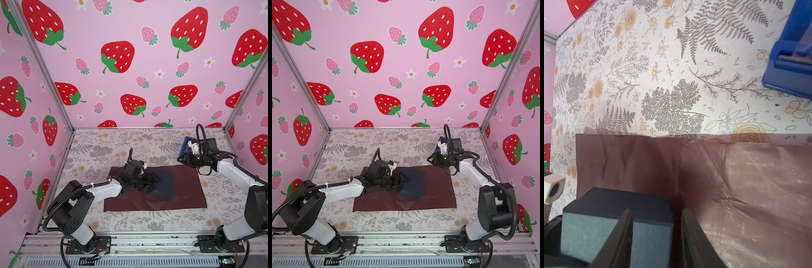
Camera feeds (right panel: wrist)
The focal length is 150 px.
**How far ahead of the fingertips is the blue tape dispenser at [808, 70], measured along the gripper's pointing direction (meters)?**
0.050 m forward.

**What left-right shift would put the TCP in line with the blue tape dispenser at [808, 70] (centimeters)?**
Just about 10.7 cm to the right.

